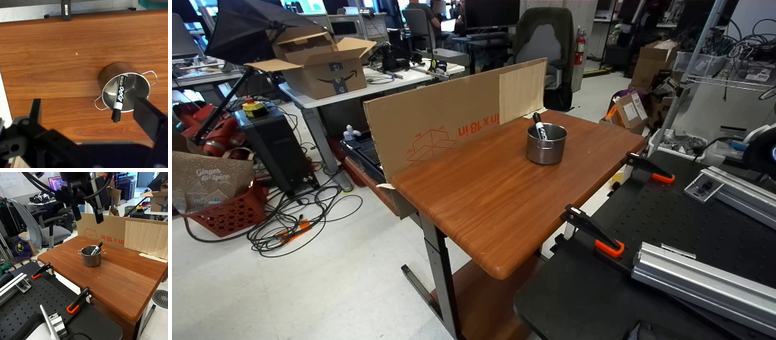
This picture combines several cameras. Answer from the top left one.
**Question:** Does the small metal pot seen at (110,72) appear closer to the camera than pixel (65,88) in this picture?
**Answer:** yes

**Question:** What's the distance from my viewpoint to the marker seen at (120,93) in m?
**Answer:** 0.396 m

**Question:** Find the real distance, not the image one, between pixel (32,116) and the reddish-brown desk seen at (49,58). Answer in m.
**Answer:** 0.299 m

**Question:** Given pixel (89,151) and the reddish-brown desk seen at (49,58), return the one closer to the camera.
**Answer:** pixel (89,151)

